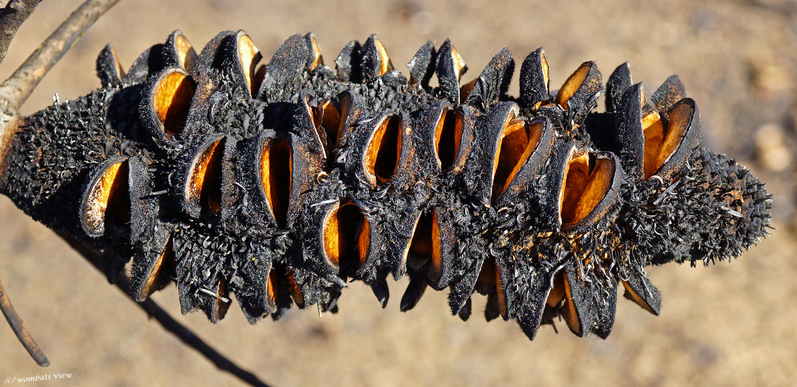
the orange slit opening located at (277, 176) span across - 0.6cm
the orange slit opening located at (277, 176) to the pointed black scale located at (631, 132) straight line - 7.1cm
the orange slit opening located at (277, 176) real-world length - 1.6cm
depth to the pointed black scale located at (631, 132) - 11.9cm
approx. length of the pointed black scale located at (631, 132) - 1.8cm
